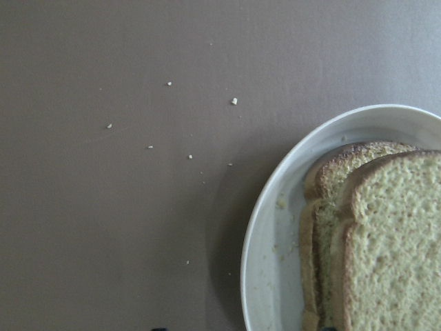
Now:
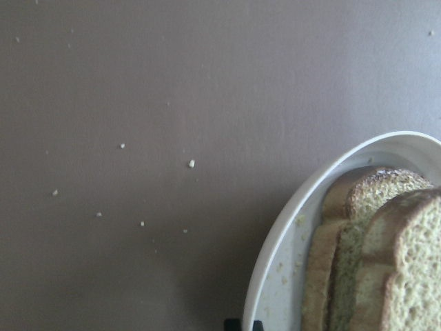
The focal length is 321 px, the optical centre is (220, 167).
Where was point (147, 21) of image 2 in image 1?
out of view
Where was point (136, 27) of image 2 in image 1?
out of view
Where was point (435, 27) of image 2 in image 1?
out of view
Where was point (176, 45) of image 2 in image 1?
out of view
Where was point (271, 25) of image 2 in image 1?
out of view
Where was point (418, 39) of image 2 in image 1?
out of view
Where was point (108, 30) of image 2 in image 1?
out of view
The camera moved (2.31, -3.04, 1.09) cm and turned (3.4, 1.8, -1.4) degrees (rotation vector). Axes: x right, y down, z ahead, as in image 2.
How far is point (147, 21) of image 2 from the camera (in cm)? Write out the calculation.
Match in image 1: out of view, so can't triangulate
Depth: about 18.9 cm
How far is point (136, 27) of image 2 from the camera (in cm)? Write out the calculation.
Match in image 1: out of view, so can't triangulate
Depth: about 18.7 cm
